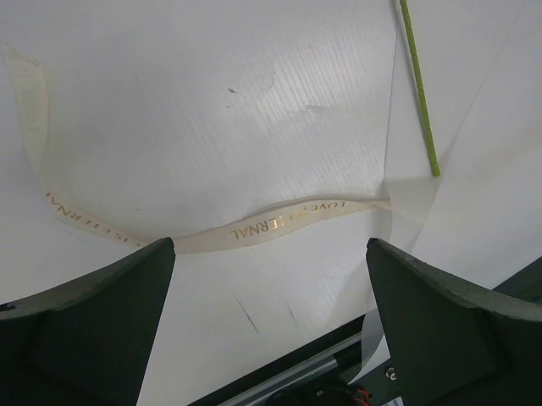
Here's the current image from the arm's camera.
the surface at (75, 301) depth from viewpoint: 3.1 inches
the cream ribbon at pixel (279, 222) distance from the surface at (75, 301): 9.4 inches
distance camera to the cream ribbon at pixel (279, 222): 12.3 inches
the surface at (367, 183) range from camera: 12.6 inches
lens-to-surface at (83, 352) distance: 3.1 inches
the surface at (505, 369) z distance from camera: 2.4 inches
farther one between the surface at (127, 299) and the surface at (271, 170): the surface at (271, 170)
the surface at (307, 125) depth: 11.5 inches
